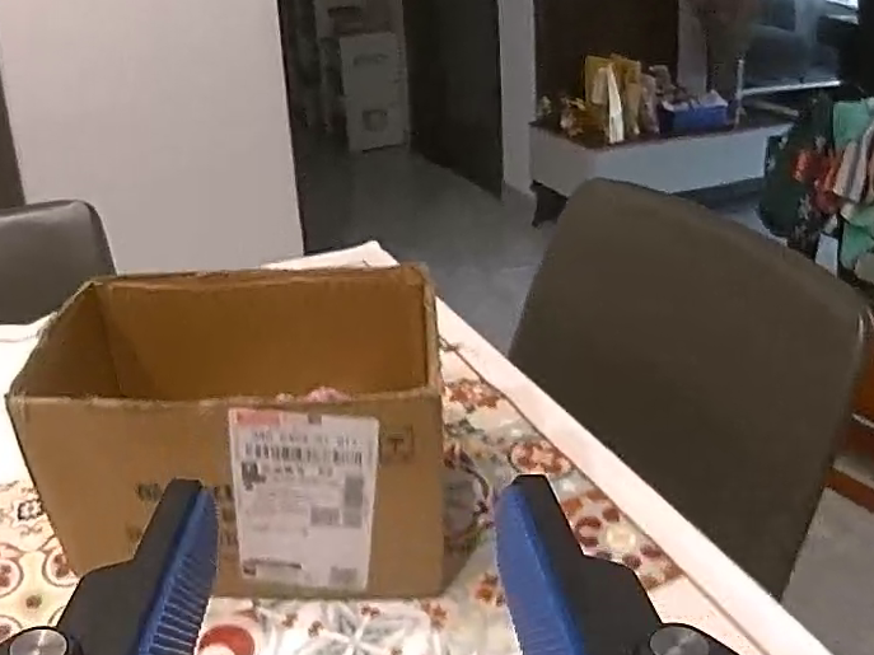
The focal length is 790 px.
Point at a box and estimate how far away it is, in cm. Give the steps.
Position in the image: (197, 377)
Edges: (226, 273), (237, 596)
Size in the image = √((237 - 226)² + (596 - 273)²) = 323 px
Actual size ≈ 20.7 cm
Depth = focal length · actual size / size in the image = 790 · 20.7 / 323 = 50.6 cm
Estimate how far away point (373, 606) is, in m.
0.439
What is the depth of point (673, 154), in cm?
252.0
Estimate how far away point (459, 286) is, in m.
2.518
